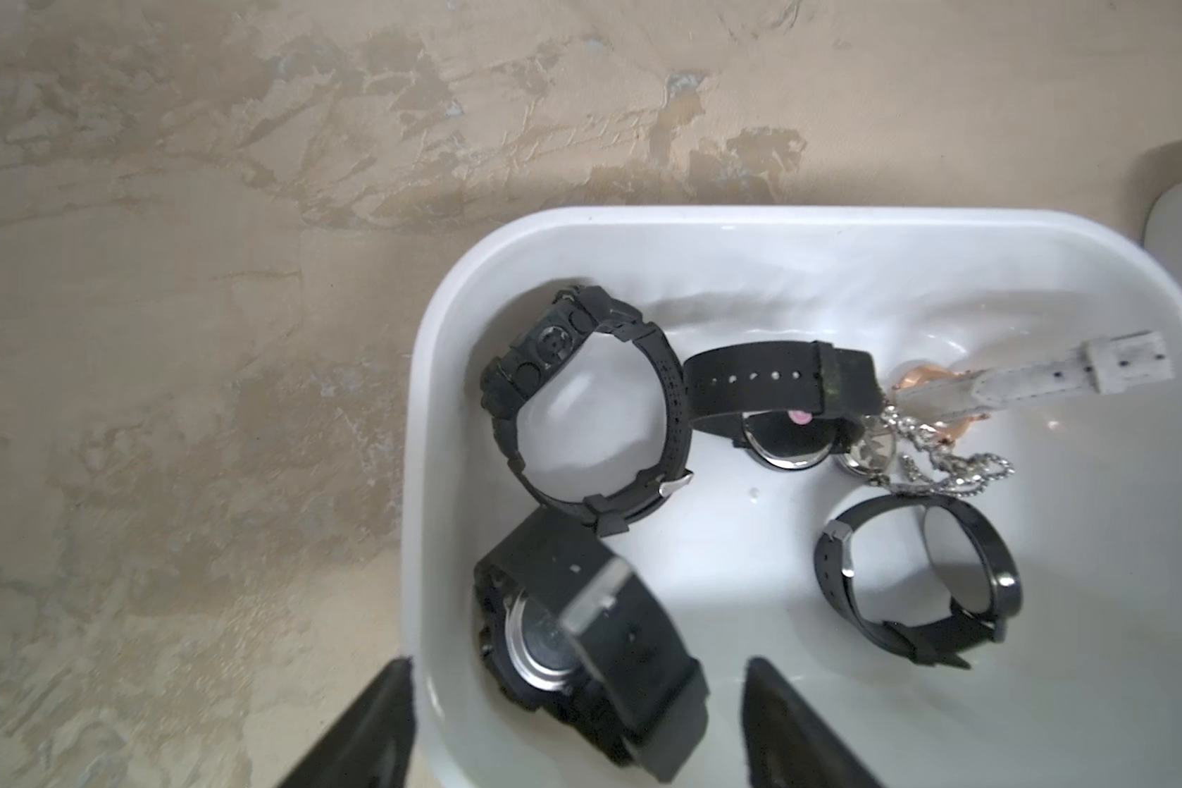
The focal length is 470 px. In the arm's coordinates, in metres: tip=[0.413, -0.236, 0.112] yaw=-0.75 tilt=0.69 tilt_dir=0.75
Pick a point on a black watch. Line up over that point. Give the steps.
Black watch: pixel (585, 636)
Spot straight below the gripper: (577, 654)
Error right in the image ≈ 0.002 m
Error up in the image ≈ 0.004 m
Image right, in the arm's axes = (cos(yaw), sin(yaw)) = (cos(-0.75), sin(-0.75)) = (0.732, -0.682)
Image up, in the arm's axes = (-sin(yaw), cos(yaw)) = (0.682, 0.732)
Move = error right · image right + error up · image up = 0.002 · (0.732, -0.682) + 0.004 · (0.682, 0.732) = (0.004, 0.002) m
Goal = tip + move = (0.413, -0.236) + (0.004, 0.002) = (0.417, -0.234) m
Distance to move = √(0.004² + 0.002²) = 0.004 m
Lined up already (within 0.02 m)? 0.004 < 0.02, so yes
